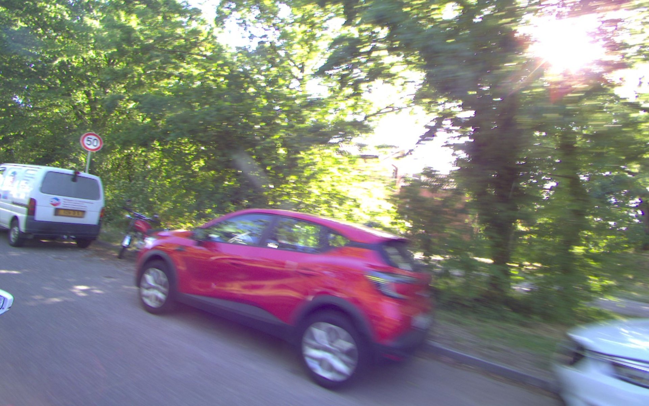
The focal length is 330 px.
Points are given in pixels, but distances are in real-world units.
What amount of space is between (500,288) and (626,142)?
3.47m

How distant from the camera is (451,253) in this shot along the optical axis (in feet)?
21.6

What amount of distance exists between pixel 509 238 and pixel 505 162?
5.09 ft

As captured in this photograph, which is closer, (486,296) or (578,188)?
(486,296)

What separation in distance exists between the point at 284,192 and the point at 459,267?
5086 millimetres

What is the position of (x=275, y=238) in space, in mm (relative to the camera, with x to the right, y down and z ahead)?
(-560, 284, 3695)

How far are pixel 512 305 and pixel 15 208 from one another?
10.8 metres

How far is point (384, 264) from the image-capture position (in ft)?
10.5

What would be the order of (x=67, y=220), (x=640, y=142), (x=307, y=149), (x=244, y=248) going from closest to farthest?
(x=244, y=248) → (x=640, y=142) → (x=307, y=149) → (x=67, y=220)

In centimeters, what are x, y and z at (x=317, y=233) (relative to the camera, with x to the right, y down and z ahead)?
(-9, 23, 366)

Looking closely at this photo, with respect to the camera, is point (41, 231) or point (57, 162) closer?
point (41, 231)

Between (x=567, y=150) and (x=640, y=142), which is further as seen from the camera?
(x=567, y=150)

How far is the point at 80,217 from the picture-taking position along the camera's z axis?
7721 millimetres

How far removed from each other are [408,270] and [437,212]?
3.12m

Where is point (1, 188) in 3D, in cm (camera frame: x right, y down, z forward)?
(-758, -53, 780)

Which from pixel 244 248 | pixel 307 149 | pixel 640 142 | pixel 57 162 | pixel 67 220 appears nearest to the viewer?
pixel 244 248

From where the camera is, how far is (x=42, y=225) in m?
7.07

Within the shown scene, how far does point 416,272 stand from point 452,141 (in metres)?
3.04

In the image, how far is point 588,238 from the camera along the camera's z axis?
6955 millimetres

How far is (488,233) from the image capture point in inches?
275

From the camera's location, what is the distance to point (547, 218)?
7896mm

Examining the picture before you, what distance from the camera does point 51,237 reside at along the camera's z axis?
723 cm

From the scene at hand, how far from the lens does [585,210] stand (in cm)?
744
